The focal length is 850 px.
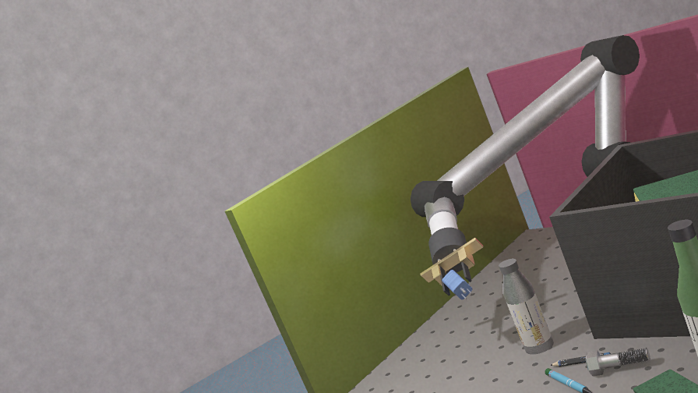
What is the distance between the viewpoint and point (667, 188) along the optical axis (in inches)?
52.19

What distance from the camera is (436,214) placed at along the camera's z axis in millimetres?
1563

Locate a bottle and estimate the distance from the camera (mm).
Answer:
[525, 309], 1376 mm

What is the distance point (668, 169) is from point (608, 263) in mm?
290

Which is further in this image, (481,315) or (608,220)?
(481,315)

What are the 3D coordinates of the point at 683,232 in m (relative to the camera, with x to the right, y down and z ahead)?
(0.417, 0.045, 1.056)

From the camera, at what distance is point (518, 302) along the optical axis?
1375 millimetres

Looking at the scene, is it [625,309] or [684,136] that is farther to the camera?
[684,136]

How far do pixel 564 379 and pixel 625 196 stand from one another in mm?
394

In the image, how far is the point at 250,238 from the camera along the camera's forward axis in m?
1.43

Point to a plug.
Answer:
(457, 285)

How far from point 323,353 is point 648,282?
0.57 m

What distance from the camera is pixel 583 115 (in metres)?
1.85

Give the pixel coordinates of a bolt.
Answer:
(614, 359)

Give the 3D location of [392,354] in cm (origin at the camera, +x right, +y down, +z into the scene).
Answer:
(8.3, 30.1, 162.0)

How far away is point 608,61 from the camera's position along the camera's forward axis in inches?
61.22

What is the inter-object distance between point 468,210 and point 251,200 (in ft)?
1.91

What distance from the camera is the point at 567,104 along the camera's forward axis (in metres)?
1.58

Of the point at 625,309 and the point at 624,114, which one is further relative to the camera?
the point at 624,114

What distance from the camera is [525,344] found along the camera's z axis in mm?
1403
